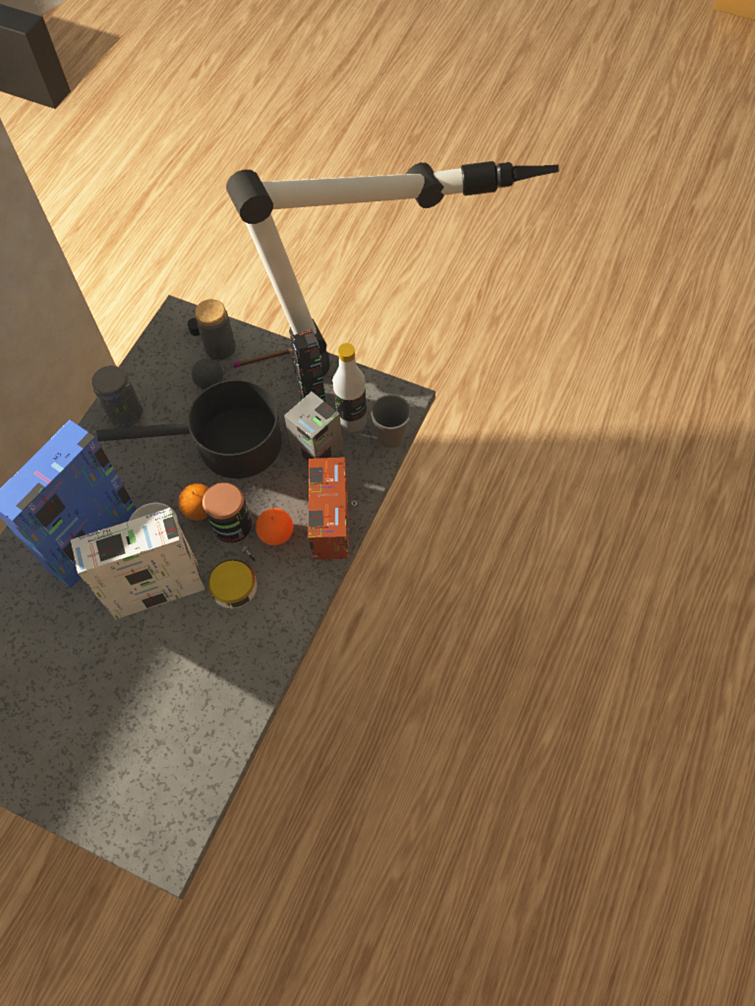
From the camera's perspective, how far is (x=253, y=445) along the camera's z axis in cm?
179.4

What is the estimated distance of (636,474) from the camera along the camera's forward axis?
274.3 cm

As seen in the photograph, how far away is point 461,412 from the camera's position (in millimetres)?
2856

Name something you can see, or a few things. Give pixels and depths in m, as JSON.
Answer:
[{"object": "box", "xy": [314, 428], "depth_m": 1.667}]

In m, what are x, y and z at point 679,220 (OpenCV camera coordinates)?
(1.066, -0.996, 3.200)

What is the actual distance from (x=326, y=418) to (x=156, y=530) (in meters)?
0.39

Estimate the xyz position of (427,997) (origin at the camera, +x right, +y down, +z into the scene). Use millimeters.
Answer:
(116, 1157, 2123)

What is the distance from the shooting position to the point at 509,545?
8.673 ft

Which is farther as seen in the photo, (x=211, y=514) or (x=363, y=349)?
(x=363, y=349)

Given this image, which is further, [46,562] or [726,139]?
[726,139]

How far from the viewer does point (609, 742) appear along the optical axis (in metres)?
2.38

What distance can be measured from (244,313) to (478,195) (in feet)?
3.16

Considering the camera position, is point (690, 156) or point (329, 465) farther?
point (690, 156)

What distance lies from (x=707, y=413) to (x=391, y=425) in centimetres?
144.1

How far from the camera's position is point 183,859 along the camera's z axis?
145.2 cm

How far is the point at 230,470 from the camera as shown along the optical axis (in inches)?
68.24

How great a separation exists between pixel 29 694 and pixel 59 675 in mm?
57

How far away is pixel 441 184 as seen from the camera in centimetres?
168.7
